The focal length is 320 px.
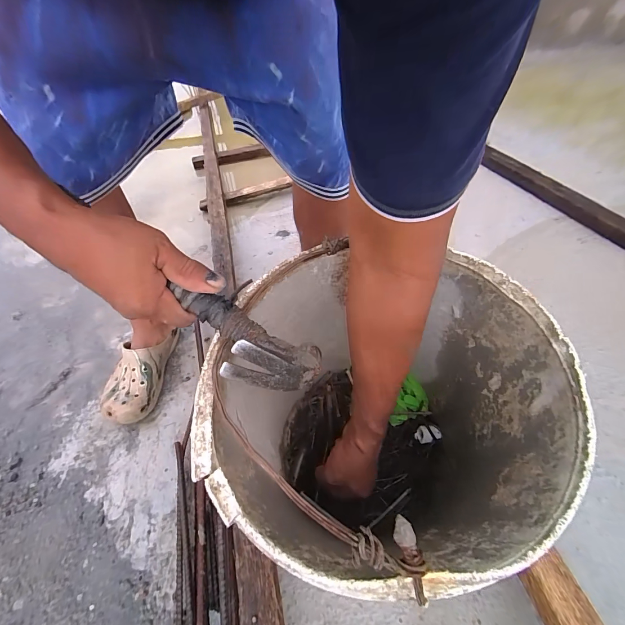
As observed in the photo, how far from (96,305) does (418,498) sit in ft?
2.992

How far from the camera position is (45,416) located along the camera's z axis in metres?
0.688

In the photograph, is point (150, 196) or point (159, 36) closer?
point (159, 36)

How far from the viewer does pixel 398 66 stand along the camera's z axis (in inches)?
7.29

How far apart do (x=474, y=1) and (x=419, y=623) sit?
0.643m

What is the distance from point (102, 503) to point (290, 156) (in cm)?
66.0

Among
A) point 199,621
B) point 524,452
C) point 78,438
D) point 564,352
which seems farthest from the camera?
point 78,438

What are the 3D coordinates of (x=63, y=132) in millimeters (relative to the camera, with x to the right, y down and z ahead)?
(-333, -242, 430)

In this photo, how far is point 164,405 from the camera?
68.2 centimetres

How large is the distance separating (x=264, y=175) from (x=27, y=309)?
0.946m

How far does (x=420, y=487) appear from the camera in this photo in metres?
0.505

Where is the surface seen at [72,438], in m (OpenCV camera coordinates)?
(-0.484, 0.256, 0.650)

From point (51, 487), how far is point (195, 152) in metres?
1.326

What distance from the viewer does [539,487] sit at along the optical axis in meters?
0.260

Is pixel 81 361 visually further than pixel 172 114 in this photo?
Yes

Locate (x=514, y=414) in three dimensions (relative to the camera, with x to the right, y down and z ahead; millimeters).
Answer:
(212, 107, 337)

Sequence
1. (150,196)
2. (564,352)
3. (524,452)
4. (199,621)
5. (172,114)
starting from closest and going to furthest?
1. (564,352)
2. (524,452)
3. (199,621)
4. (172,114)
5. (150,196)

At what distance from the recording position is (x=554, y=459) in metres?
0.258

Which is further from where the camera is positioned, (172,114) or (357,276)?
(172,114)

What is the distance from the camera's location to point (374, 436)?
1.238ft

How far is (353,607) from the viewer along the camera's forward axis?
0.456m

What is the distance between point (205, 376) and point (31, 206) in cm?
17.2

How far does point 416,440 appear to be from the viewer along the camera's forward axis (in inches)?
20.68
